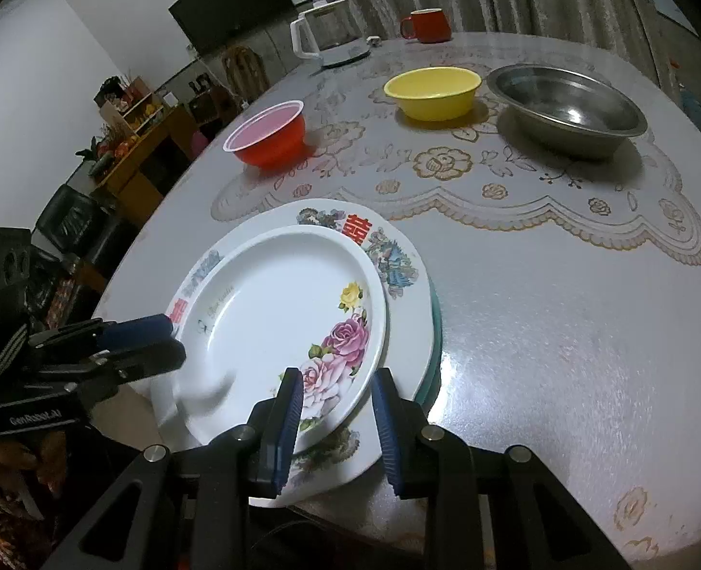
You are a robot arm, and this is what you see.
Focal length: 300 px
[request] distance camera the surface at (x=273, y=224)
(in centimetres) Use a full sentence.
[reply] From the lens, the surface at (x=273, y=224) is about 21.4 centimetres away.
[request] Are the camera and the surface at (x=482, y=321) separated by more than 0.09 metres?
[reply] yep
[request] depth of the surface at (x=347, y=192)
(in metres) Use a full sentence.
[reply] The camera is separated from the surface at (x=347, y=192) by 0.268 metres.
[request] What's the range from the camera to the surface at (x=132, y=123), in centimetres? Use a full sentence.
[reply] In camera coordinates, the surface at (x=132, y=123) has a depth of 209.3 centimetres.
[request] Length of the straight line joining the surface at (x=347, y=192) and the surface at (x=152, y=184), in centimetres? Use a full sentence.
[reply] A straight line from the surface at (x=347, y=192) to the surface at (x=152, y=184) would be 282.0 centimetres long.
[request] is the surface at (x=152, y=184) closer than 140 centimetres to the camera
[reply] nope
